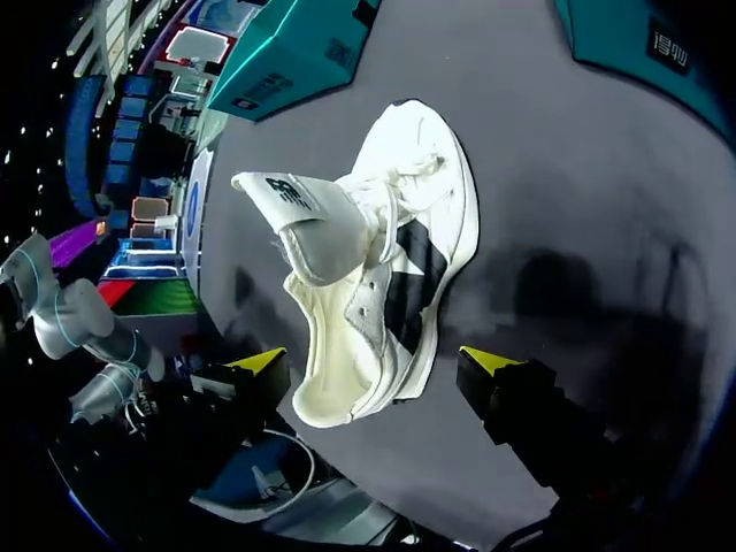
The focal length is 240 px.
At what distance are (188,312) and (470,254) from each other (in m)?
4.37

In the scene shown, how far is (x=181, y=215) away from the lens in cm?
448.8

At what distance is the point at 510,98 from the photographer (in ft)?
0.54

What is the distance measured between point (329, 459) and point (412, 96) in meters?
0.56

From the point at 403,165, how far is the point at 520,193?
0.333 ft

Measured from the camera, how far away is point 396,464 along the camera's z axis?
0.794 feet

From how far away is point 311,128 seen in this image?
0.34 meters

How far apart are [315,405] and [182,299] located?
4687 mm

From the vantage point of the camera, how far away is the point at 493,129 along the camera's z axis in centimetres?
17.9

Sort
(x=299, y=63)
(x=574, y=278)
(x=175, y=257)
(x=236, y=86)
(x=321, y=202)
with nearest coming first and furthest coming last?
(x=321, y=202) → (x=574, y=278) → (x=299, y=63) → (x=236, y=86) → (x=175, y=257)

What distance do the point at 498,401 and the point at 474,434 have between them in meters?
0.18

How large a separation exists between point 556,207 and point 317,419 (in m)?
0.25

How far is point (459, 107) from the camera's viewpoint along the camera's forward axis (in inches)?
7.75

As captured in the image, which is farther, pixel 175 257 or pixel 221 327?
pixel 175 257

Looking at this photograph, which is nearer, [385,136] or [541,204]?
[541,204]

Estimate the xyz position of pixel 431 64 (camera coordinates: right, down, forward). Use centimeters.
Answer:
(6.9, -23.5, 21.0)

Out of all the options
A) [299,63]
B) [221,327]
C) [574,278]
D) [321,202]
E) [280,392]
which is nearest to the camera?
[280,392]

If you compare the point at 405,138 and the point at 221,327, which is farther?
the point at 221,327

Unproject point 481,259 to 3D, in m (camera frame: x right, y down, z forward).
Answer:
(0.092, -0.004, 0.194)

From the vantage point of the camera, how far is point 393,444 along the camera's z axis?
246mm

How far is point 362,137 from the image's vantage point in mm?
275

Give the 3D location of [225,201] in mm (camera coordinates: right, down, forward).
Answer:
(-423, -180, 594)

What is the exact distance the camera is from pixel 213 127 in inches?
132.38
